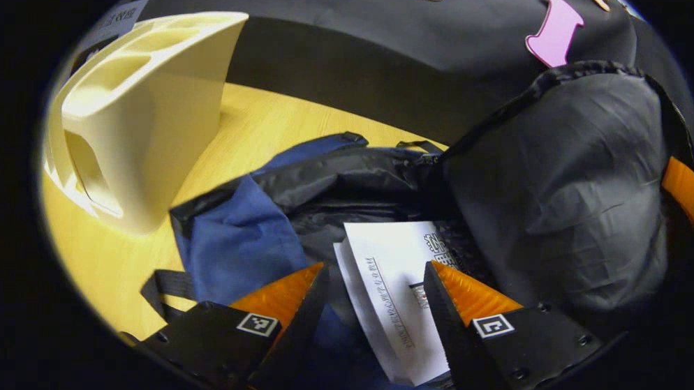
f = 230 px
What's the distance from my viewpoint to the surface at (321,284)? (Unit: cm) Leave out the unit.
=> 12.6
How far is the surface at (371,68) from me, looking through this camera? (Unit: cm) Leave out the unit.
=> 34.9
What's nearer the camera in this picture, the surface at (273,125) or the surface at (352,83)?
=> surface at (273,125)
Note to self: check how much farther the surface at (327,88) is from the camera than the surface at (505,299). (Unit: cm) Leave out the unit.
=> 31.7
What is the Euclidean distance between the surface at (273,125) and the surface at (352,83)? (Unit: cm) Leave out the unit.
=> 18.5
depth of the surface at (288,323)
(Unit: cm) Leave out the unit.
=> 7.7
